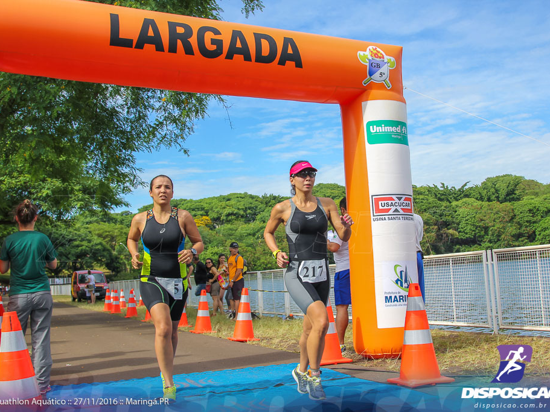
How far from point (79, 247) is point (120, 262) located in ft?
15.2

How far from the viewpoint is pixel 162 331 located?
14.9 ft

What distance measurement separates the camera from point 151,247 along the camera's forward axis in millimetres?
4818

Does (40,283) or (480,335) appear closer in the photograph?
(40,283)

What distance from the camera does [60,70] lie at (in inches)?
238

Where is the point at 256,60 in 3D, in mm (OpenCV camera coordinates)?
(-240, -1868, 6576)

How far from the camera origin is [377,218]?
683 centimetres

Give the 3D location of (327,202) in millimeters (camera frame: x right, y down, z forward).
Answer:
(525, -30, 5155)

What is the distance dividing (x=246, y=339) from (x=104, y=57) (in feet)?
17.3

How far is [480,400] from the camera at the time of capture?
159 inches

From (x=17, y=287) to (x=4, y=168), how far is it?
10.7 m

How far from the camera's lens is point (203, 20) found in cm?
655

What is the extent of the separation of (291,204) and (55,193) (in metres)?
15.4

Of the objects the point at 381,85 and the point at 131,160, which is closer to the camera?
the point at 381,85

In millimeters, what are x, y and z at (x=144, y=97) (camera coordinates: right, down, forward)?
(-3100, -2583, 12189)

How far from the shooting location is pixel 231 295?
13.3 metres

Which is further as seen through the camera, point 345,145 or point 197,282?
point 197,282

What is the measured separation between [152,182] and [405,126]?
148 inches

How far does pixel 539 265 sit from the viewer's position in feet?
24.6

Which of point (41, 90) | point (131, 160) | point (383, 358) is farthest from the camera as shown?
point (131, 160)

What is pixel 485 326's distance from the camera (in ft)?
27.3

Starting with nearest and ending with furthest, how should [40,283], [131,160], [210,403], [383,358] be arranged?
[210,403]
[40,283]
[383,358]
[131,160]

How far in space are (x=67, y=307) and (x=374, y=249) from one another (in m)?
23.7
